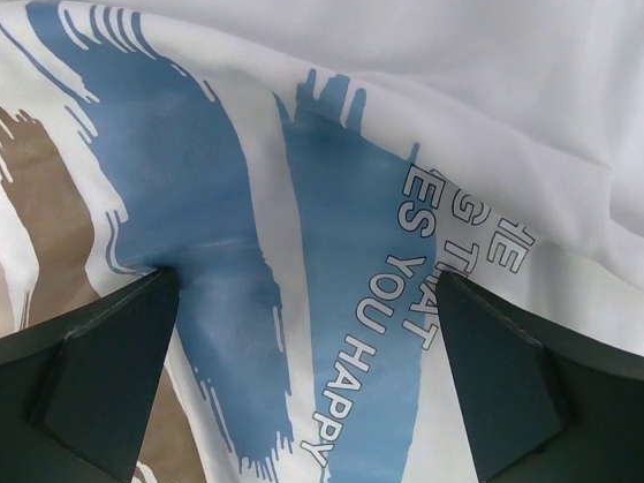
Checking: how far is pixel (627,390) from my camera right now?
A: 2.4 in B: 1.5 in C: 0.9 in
A
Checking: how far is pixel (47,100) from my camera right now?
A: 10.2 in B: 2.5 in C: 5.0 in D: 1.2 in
C
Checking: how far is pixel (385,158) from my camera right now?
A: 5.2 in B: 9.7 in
A
